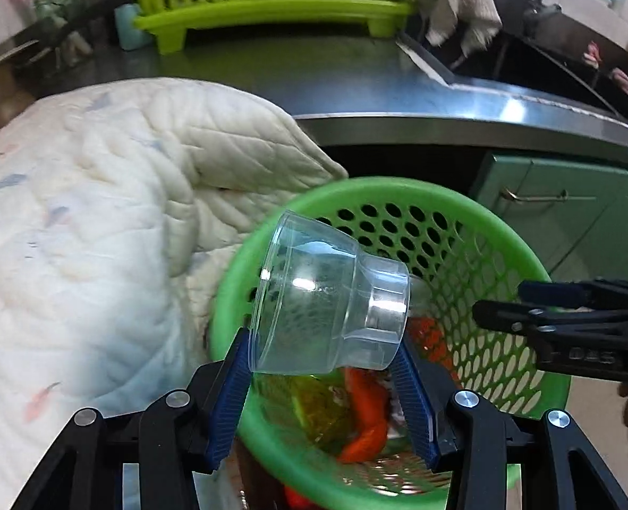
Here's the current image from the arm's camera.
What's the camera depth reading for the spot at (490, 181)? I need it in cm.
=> 32.8
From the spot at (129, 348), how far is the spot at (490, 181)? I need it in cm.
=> 37.2
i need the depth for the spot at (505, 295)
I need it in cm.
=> 26.8
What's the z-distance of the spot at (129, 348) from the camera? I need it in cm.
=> 14.5
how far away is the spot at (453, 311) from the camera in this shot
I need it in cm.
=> 34.1
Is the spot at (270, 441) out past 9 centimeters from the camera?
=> yes
